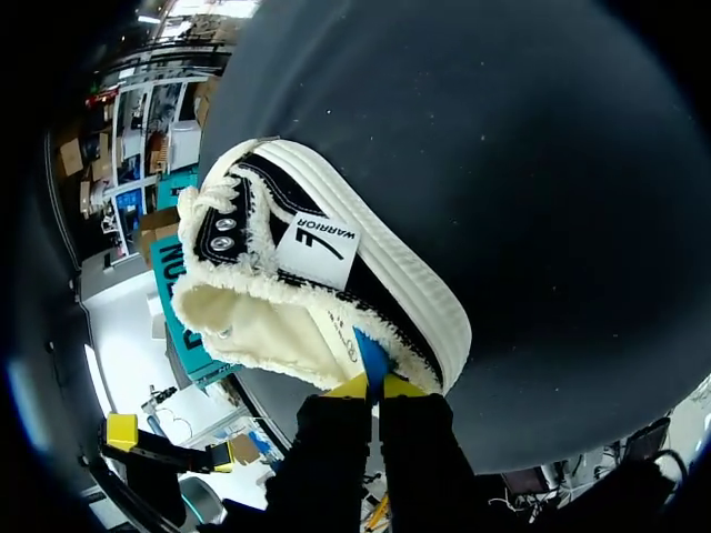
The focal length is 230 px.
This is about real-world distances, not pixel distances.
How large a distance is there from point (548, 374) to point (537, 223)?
83 mm

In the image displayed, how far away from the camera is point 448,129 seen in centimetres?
9.4

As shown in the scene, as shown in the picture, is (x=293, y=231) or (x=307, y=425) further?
(x=293, y=231)

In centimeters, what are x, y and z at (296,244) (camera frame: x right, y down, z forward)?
(-3.3, -1.7, 10.0)

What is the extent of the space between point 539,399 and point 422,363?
89 millimetres

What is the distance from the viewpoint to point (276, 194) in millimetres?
120

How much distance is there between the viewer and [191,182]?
1.088 metres

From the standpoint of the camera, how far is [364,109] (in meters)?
0.118

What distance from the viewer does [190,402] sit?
1.737 m

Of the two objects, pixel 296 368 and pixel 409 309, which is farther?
pixel 296 368

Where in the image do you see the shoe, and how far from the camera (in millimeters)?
(322, 267), 95 millimeters

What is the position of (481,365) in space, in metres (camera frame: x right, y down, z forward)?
(0.066, 0.050, 0.123)

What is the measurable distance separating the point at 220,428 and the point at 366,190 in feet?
5.628

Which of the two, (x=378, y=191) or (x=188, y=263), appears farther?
(x=378, y=191)

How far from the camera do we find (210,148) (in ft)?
1.027

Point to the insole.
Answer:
(336, 334)

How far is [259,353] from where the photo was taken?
127 mm

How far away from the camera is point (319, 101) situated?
135mm

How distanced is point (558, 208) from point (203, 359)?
52.8 cm
